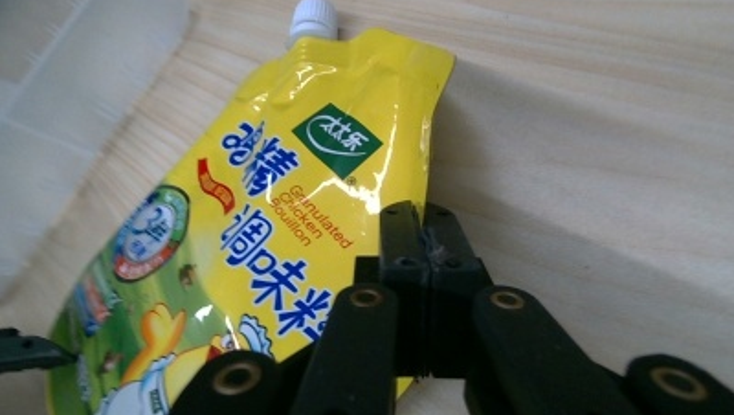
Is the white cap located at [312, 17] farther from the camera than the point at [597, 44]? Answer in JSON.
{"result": true}

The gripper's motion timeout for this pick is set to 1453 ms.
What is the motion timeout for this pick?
1453 ms

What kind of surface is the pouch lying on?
A light wood-grain surface

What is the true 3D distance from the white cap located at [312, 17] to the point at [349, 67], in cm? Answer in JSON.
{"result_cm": 3.4}

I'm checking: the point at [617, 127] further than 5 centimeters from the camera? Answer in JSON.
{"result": true}

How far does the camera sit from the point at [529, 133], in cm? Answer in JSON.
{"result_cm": 12.7}

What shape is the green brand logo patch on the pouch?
It is a four-sided, diamond-like shape.

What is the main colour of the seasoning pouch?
Yellow

